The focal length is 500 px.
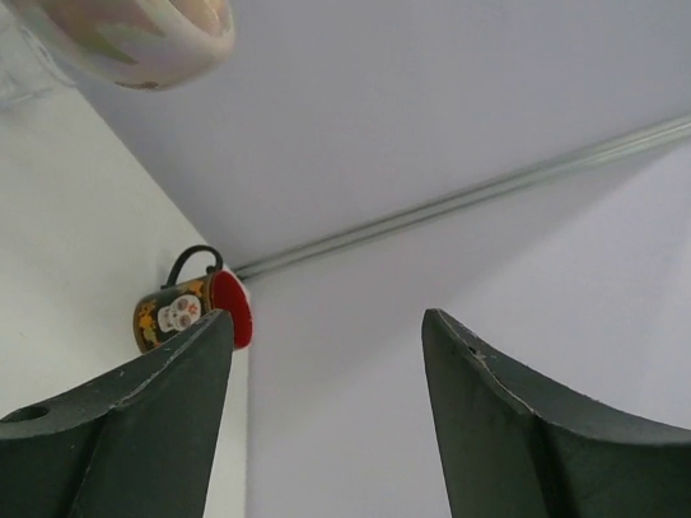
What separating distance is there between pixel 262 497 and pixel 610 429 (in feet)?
2.494

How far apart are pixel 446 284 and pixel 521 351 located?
17.5 cm

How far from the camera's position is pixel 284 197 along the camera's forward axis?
89.6cm

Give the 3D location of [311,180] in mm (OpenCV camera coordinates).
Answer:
(-60, -138, 873)

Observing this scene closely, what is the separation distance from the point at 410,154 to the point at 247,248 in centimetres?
36.6

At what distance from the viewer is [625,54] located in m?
0.761

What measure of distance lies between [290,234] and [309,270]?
8.1 centimetres

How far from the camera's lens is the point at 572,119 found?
83.9 centimetres

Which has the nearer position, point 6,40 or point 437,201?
point 6,40

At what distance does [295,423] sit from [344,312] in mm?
209

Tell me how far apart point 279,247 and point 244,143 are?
9.84 inches

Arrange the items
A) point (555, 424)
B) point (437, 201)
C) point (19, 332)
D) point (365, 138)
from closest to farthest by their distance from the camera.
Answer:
point (555, 424) < point (19, 332) < point (365, 138) < point (437, 201)

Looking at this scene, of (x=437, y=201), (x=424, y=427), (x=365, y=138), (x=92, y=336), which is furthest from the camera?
(x=437, y=201)

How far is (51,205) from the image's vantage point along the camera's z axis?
0.532 metres

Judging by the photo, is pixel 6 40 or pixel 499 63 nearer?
pixel 6 40

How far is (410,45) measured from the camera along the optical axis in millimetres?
715

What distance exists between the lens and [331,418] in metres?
0.775

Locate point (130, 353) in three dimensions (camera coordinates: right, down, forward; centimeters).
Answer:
(-25.4, 11.1, 58.2)

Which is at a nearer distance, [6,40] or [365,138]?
[6,40]

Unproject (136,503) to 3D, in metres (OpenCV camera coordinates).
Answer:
(-0.033, 0.038, 0.077)

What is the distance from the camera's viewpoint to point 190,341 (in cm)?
11.6

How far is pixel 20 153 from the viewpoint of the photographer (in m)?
0.511

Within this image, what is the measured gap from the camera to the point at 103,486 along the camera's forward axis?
68 mm
